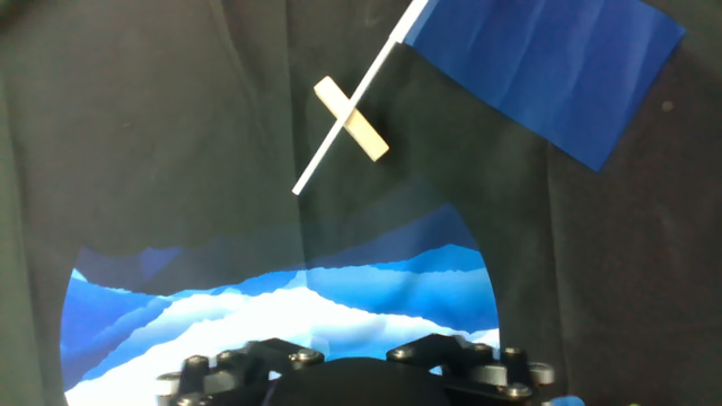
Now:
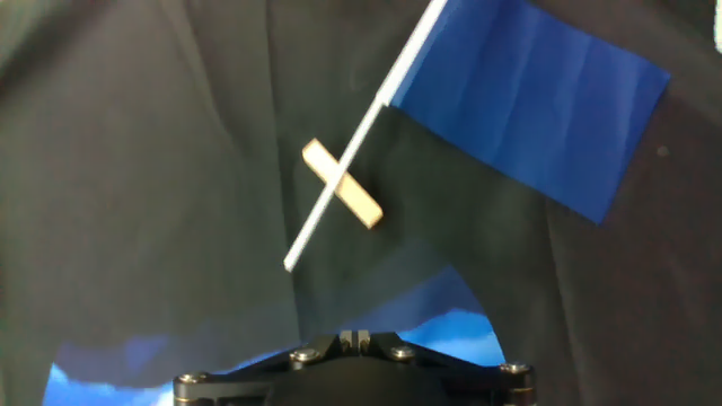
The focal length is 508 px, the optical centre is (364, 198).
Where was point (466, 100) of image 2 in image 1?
[479, 43]
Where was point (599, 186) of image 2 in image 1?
[601, 136]
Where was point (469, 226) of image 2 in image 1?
[471, 166]
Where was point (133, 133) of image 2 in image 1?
[154, 56]
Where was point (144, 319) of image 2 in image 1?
[160, 232]
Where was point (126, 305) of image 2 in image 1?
[144, 218]
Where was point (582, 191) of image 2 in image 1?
[584, 140]
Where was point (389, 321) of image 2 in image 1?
[388, 251]
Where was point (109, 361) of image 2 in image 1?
[127, 268]
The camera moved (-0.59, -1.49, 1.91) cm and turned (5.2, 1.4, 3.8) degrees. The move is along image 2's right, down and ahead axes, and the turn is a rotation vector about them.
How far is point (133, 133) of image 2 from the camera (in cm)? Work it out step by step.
In image 1: (154, 56)
Lens distortion: small
Corrected for the turn = (154, 56) rotated by (-5.2, -1.4, -3.8) degrees = (136, 118)
Shift in y = 118 − 133 = -15 px
Pixels from centre = 118 − 198 = -80 px
Depth = (focal length × move down − pixels from centre × move ahead) / shift = (508 × (-1.49) − (-80) × 1.91) / (-15) = (-756.92 − (-152.8)) / (-15) = -604.12 / (-15) = 40.3 cm
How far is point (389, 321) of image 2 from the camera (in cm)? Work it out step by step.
In image 1: (388, 251)
Lens distortion: small
Corrected for the turn = (388, 251) rotated by (-5.2, -1.4, -3.8) degrees = (381, 297)
Shift in y = 297 − 321 = -24 px
Pixels from centre = 297 − 198 = 99 px
Depth = (focal length × move down − pixels from centre × move ahead) / shift = (508 × (-1.49) − 99 × 1.91) / (-24) = (-756.92 − 189.09) / (-24) = -946.01 / (-24) = 39.4 cm
